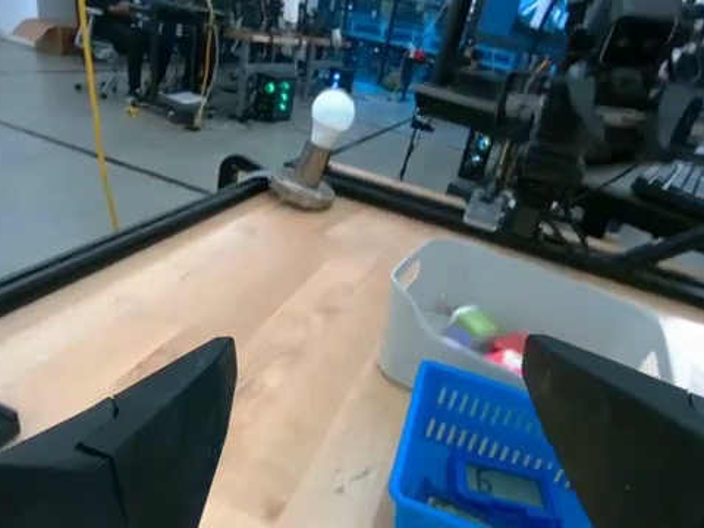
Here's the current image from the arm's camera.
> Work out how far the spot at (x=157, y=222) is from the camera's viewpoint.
49.4 centimetres
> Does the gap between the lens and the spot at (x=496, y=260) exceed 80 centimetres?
nope
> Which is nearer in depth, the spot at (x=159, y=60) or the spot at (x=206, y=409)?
the spot at (x=206, y=409)
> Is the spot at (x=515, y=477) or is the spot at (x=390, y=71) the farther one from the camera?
the spot at (x=390, y=71)
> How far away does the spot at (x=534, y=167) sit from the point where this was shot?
65.1 centimetres
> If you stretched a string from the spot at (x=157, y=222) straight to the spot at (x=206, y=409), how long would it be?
45.1 centimetres
